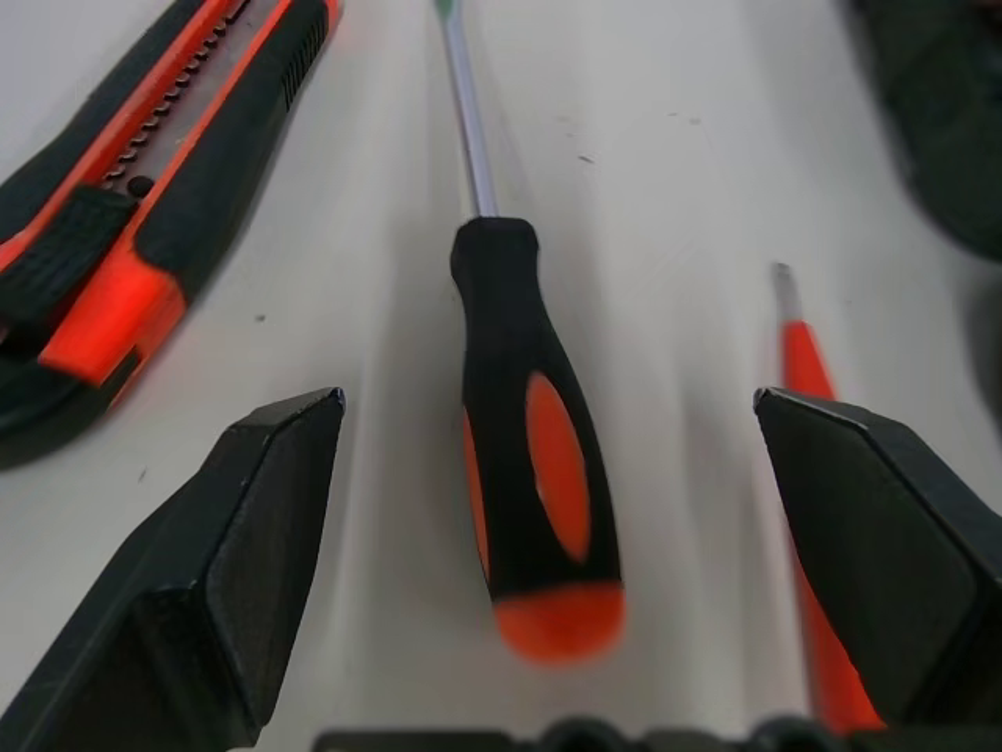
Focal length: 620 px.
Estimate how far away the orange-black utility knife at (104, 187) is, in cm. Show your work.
True span ~ 3.8 cm
Edge pixels: (45, 147), (214, 263)
Span in the image = sqrt((214 - 45)**2 + (263 - 147)**2) = 205 px
Depth = focal length * true span / span in the image = 620 * 3.8 / 205 = 11.5 cm
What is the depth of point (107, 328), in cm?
10.3
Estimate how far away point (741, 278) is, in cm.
14.3
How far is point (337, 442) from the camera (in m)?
0.11
